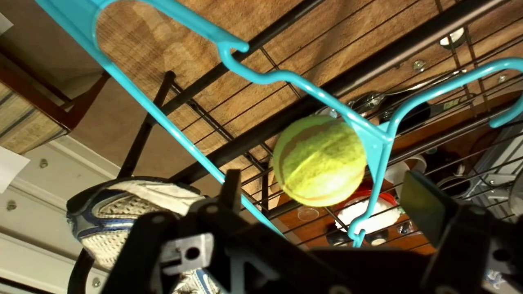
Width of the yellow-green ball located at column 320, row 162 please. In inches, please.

2.4

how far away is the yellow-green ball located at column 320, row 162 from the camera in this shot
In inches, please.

7.4

